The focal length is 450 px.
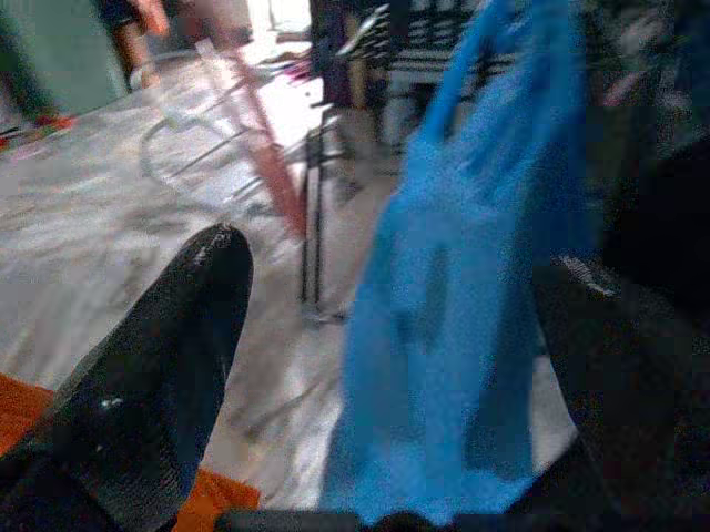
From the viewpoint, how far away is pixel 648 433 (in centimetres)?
6.6

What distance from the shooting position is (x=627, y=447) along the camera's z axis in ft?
0.232

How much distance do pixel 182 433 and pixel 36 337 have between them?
1206 millimetres

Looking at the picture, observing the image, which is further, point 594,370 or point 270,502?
point 270,502

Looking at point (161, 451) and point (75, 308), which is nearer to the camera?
point (161, 451)

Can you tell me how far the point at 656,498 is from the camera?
6.6cm

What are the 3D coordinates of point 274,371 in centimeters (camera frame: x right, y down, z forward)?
(-17.2, 23.4, 95.5)

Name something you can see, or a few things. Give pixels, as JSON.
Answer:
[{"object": "blue cloth", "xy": [466, 276]}]

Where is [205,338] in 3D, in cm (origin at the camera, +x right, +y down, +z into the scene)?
(-2.5, 1.3, 7.5)

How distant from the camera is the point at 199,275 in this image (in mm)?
77

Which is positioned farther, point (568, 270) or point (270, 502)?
point (270, 502)

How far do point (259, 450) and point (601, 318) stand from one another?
0.867 m

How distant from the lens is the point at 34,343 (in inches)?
40.18

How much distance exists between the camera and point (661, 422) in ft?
0.209

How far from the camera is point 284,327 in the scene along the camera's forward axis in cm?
103.9

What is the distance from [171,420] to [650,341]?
71mm

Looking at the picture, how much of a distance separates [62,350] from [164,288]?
1135mm

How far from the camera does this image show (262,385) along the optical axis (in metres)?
0.932
